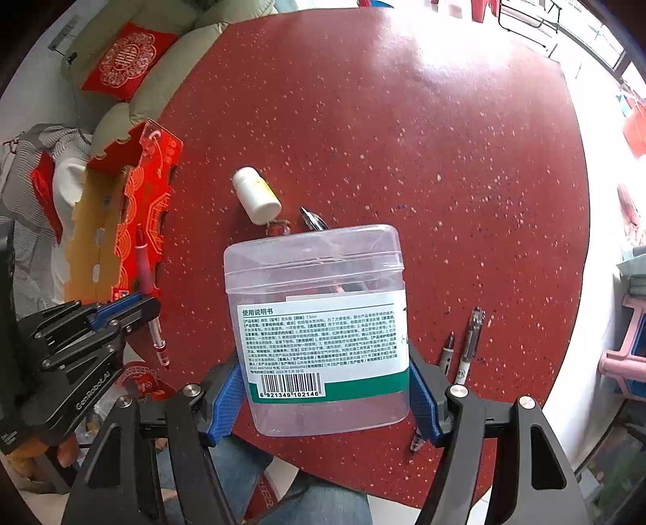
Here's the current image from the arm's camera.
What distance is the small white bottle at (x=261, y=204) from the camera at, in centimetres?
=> It's 24.9 cm away.
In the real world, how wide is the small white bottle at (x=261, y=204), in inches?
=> About 1.4 in across.
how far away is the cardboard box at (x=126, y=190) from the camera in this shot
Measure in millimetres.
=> Its depth is about 241 mm.
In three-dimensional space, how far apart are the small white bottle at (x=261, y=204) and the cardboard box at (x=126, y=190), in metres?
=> It's about 0.202 m.
